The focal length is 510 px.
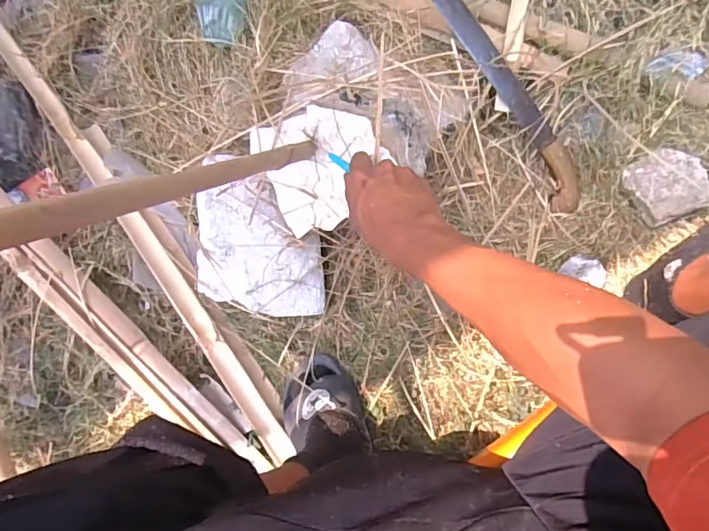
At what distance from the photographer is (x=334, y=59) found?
2.009ft

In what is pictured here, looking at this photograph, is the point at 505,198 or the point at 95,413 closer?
the point at 505,198

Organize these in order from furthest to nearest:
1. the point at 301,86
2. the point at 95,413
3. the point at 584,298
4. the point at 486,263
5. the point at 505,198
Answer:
the point at 95,413, the point at 505,198, the point at 301,86, the point at 486,263, the point at 584,298

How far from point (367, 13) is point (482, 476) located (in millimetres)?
536

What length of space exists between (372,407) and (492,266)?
1.238 feet

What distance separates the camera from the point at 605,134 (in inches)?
24.53

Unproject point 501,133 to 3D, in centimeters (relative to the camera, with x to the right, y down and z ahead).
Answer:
(18.4, -16.4, 63.8)

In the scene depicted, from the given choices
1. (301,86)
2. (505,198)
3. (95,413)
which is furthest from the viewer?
(95,413)

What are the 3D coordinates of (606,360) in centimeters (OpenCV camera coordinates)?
(12.7, 4.8, 25.7)

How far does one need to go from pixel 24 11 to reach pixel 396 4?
1.810ft

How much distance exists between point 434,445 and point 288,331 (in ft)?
0.785

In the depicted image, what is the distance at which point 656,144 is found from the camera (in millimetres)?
592

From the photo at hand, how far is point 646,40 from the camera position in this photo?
0.568 m

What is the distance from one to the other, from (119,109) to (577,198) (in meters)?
0.625

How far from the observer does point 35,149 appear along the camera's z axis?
27.72 inches

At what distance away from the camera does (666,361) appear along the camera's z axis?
239 millimetres

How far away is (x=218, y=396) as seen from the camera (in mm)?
686

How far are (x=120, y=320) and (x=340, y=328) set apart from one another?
28.1 cm

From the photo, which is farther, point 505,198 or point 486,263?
point 505,198

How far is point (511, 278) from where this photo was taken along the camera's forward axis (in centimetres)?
33.1

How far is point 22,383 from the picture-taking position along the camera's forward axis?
2.457 feet

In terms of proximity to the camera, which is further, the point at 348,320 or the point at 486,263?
the point at 348,320

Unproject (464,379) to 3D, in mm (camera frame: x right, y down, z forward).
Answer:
(136, 142, 633)
